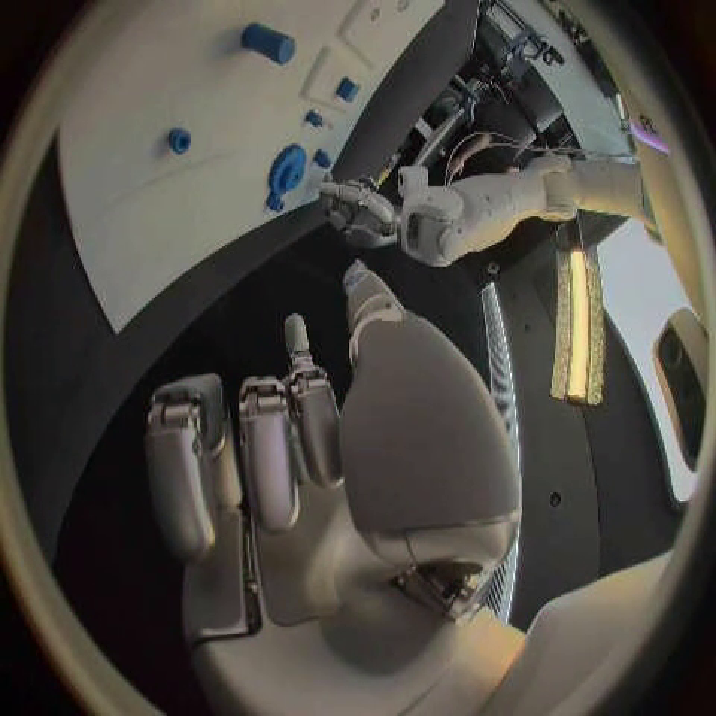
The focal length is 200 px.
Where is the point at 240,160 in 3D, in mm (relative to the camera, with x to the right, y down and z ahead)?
(-111, -156, 143)

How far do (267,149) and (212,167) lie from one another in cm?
7.1

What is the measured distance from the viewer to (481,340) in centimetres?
178.1

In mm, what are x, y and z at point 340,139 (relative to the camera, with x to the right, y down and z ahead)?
(-20, -296, 263)

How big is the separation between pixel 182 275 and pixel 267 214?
5.64 inches

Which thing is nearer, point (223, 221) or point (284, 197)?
point (223, 221)

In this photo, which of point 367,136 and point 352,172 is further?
point 352,172

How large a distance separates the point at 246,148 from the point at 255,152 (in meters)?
0.017

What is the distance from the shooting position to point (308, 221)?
42.9 cm

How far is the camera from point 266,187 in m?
0.210

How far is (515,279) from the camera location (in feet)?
6.479

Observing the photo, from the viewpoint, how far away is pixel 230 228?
20.5 centimetres

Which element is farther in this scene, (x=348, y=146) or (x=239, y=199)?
(x=348, y=146)

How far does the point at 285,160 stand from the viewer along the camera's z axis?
18.9 cm

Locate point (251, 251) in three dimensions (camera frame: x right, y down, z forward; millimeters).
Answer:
(-174, -146, 300)

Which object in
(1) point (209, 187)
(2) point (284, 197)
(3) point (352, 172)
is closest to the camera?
(1) point (209, 187)

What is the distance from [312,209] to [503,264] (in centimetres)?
272.3

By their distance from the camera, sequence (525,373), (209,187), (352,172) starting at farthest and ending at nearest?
1. (525,373)
2. (352,172)
3. (209,187)

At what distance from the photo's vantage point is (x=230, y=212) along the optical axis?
7.26 inches

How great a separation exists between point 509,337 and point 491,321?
33.5 centimetres

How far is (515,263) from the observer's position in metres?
2.060

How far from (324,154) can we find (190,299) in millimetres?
263

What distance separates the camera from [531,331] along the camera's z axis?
4.859ft
